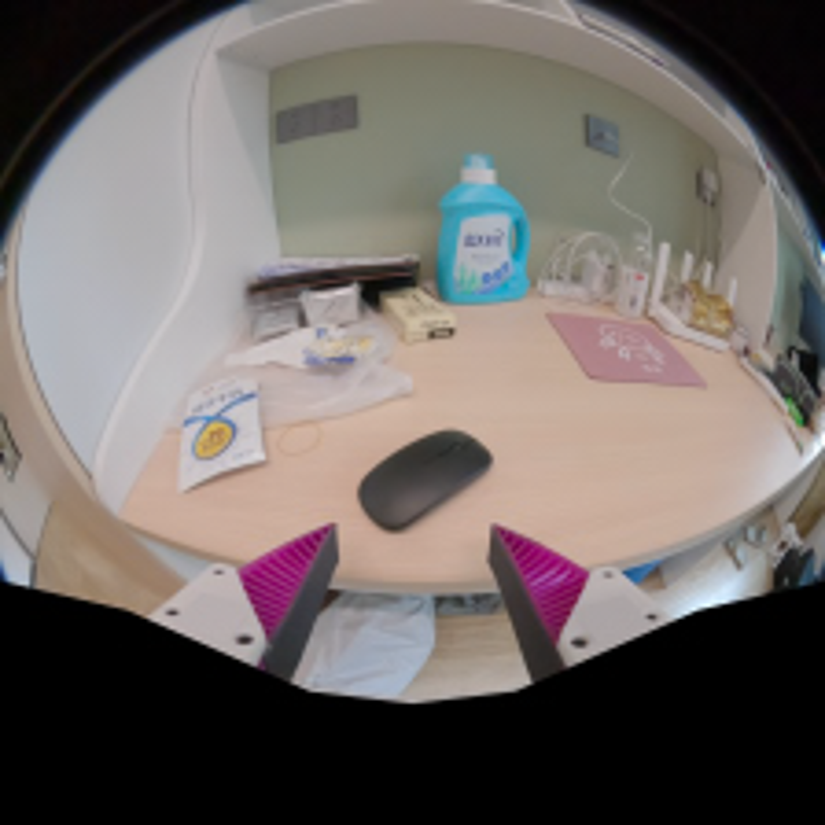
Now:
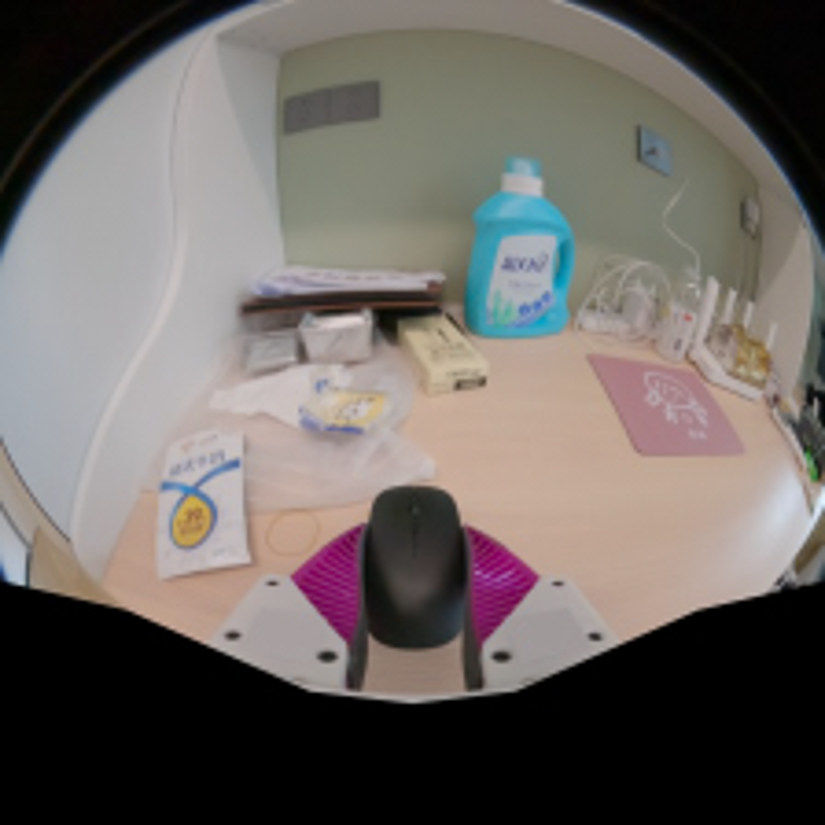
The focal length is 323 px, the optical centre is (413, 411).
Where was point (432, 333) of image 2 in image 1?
[409, 298]
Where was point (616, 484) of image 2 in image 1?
[569, 397]
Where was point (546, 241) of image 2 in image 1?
[501, 219]
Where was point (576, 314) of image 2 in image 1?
[536, 283]
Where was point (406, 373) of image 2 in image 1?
[389, 329]
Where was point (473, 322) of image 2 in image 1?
[444, 292]
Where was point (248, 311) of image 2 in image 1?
[254, 290]
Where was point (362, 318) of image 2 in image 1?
[351, 289]
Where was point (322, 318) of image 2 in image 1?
[317, 291]
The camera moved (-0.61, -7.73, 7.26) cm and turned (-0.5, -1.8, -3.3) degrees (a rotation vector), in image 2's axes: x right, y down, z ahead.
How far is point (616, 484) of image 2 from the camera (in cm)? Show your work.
Match in image 1: (569, 397)
Lens distortion: too large to triangulate
Estimated depth ≈ 25.6 cm
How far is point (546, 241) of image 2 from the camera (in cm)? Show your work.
Match in image 1: (501, 219)
Lens distortion: too large to triangulate
Estimated depth ≈ 37.2 cm
